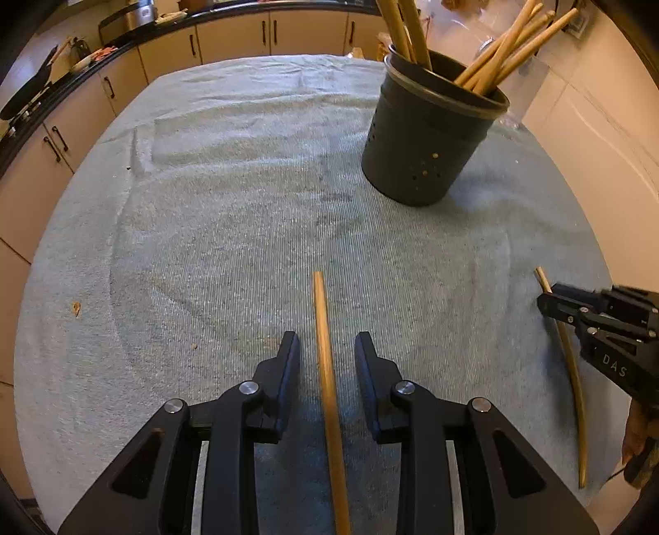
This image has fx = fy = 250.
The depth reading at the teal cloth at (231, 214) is 158 mm.
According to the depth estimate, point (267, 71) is 272 mm from the camera.
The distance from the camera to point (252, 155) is 184 mm.
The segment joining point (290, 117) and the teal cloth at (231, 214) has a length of 131 mm.
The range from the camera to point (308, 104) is 228 mm.
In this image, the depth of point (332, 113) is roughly 222 mm.
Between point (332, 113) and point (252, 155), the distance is 102 mm.
